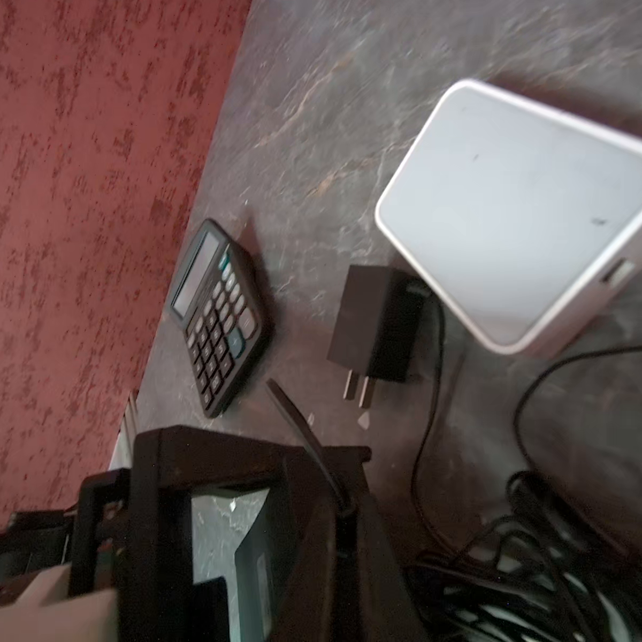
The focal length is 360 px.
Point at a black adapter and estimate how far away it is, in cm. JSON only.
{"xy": [383, 295], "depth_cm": 16.3}
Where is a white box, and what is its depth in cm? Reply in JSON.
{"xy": [529, 206], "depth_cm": 12.2}
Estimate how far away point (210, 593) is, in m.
0.146
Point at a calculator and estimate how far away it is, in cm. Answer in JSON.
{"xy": [215, 304], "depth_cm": 33.7}
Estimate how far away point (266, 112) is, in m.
0.408
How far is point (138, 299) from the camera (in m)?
0.633
